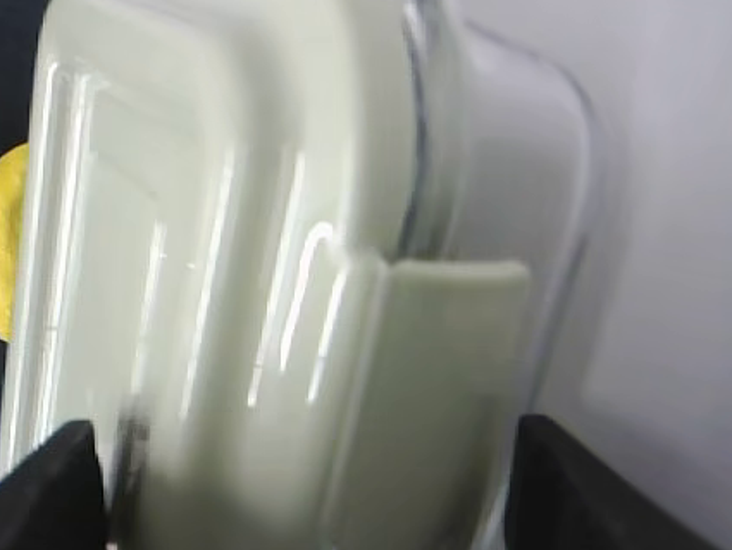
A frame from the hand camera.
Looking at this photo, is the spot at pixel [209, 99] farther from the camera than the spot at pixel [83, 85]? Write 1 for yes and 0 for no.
0

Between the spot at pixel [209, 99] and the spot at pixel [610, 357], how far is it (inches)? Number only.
2.7

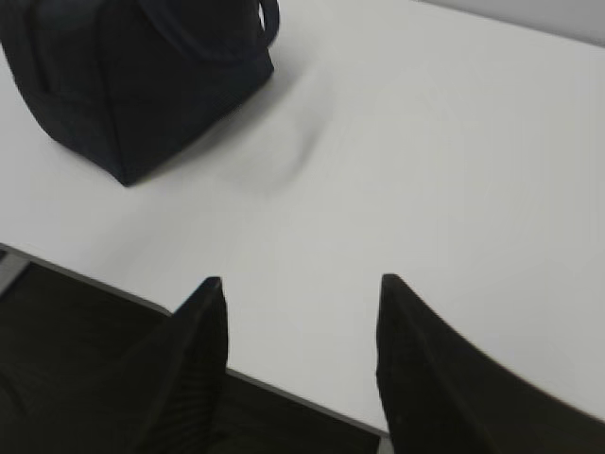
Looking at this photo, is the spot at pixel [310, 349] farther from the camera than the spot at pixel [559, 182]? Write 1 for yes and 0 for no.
0

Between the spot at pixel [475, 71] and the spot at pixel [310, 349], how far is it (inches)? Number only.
16.8

